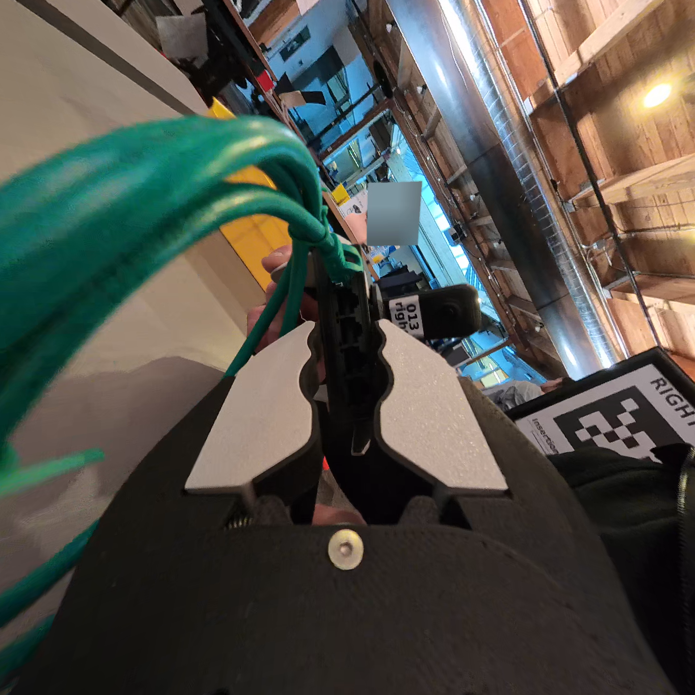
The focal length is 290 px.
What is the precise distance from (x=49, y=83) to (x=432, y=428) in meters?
0.450

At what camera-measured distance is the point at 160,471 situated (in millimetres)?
65

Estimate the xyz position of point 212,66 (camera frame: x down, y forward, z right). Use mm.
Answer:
(-2411, 2501, -1157)

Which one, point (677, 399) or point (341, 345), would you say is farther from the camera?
point (677, 399)

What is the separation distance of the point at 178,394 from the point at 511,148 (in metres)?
4.311

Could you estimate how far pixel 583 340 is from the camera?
4082mm

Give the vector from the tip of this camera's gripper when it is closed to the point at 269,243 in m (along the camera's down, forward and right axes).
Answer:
(-0.139, 0.273, -0.112)

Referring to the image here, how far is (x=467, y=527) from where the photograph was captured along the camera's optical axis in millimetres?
56

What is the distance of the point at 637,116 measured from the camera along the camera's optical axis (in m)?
2.668

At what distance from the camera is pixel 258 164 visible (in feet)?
0.232

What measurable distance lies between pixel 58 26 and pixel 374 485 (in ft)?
2.103

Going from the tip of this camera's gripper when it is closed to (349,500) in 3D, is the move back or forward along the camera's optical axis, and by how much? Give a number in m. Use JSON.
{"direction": "forward", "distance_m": 0.201}

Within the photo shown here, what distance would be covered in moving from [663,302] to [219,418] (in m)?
4.362

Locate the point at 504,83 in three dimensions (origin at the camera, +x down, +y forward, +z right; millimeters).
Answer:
(-2787, 3073, 1658)

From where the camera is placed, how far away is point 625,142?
9.520 feet

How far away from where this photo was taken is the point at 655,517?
0.253m

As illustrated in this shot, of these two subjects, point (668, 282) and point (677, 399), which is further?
point (668, 282)

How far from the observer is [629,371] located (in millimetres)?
559

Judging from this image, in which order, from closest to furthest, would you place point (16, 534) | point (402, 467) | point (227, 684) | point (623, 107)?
point (227, 684) → point (402, 467) → point (16, 534) → point (623, 107)

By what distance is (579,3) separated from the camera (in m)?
2.624

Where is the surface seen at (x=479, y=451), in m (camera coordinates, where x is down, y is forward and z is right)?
(0.025, 0.070, 0.032)

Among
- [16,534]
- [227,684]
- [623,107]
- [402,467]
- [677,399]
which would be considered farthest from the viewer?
[623,107]

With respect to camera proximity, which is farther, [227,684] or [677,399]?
[677,399]

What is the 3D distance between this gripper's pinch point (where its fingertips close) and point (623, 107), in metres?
4.284

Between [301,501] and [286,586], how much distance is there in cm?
24.8

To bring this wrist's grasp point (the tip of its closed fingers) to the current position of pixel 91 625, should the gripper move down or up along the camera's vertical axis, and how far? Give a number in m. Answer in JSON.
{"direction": "down", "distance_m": 0.052}

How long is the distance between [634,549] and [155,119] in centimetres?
74.1
